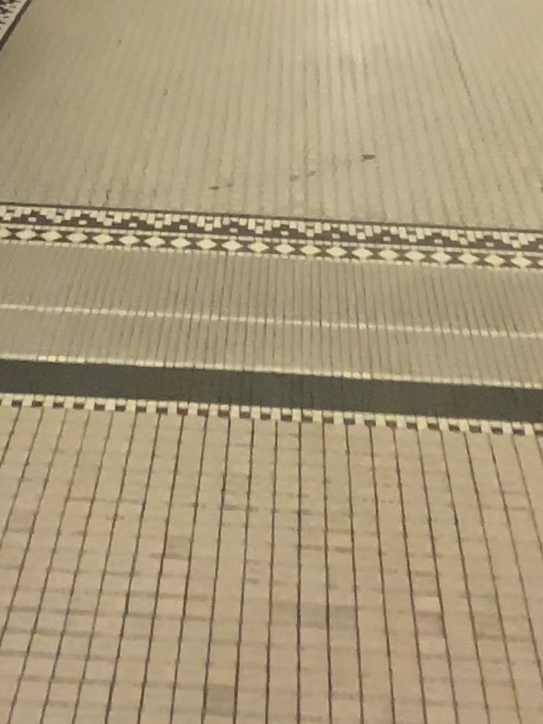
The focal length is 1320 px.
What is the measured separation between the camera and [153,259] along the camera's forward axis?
9.93 ft

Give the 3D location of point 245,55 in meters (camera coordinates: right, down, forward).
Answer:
(-0.08, -1.00, 4.23)

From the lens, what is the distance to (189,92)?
3943mm

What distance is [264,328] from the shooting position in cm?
279

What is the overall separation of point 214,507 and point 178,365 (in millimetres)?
441

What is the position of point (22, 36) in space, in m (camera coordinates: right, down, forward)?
(-0.83, -1.08, 4.28)

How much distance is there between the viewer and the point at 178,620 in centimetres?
207

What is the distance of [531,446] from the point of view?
8.24ft

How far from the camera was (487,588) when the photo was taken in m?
2.16

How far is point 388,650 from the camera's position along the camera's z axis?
2.04m

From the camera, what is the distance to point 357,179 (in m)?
3.46

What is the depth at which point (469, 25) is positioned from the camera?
4588mm

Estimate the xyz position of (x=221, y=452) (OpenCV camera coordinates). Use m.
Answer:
(-0.09, 0.16, 2.44)
